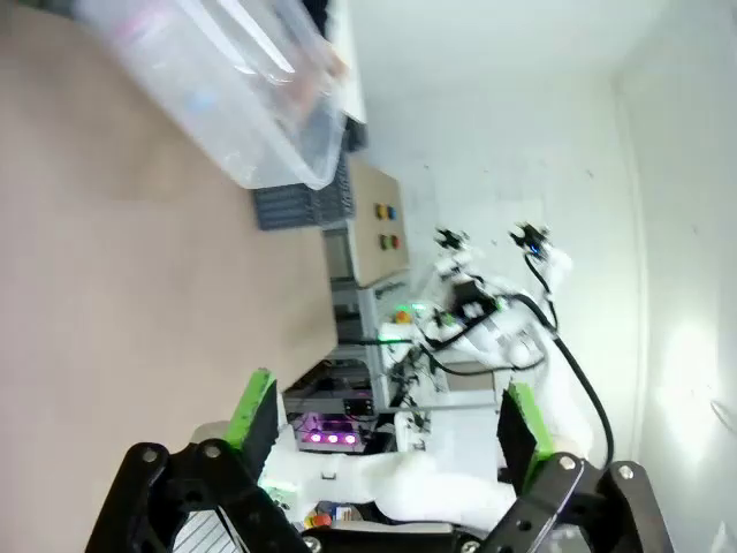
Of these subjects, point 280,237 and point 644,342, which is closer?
point 280,237

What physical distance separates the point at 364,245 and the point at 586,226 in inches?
95.17

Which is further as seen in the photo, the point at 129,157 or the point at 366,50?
the point at 366,50

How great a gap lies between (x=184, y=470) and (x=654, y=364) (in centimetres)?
411.5

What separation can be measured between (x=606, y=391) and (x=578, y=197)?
186.7 cm

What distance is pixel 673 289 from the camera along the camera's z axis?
2.791 meters

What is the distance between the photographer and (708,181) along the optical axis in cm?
211.9

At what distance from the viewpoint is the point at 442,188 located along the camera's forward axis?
373.4 centimetres

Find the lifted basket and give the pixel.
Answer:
[271, 156]

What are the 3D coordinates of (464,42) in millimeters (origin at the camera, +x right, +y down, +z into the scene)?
(738, -1845, 2784)

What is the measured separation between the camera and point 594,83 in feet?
10.425

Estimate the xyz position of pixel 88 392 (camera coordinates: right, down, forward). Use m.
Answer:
(-0.302, 0.118, 0.369)

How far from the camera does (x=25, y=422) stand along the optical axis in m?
0.285

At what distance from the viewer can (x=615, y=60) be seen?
278.2 cm

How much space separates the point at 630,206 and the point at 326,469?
361.9 cm

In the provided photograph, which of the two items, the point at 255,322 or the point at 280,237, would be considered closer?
the point at 255,322

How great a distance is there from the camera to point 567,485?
88 millimetres

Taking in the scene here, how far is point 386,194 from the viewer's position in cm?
262.5
